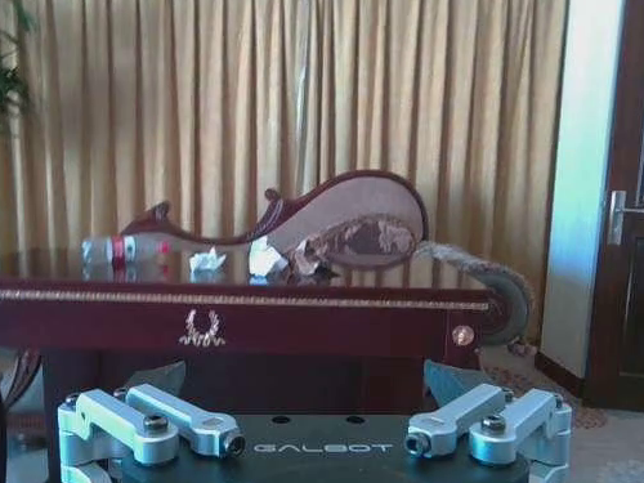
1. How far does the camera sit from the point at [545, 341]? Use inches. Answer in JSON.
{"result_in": 111.8}
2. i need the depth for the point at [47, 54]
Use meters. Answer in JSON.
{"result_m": 2.926}
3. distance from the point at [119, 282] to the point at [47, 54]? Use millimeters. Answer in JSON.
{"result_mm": 2590}
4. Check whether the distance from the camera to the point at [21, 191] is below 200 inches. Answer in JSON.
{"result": true}
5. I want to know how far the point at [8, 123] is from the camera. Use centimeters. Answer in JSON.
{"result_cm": 293.9}
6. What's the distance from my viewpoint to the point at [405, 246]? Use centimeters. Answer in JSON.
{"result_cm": 235.1}
